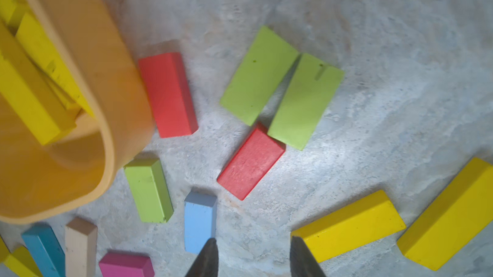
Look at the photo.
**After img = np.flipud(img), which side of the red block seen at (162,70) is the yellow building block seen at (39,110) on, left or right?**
left

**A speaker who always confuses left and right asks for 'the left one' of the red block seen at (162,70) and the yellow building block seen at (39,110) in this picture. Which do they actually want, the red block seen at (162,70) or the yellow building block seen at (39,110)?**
the red block

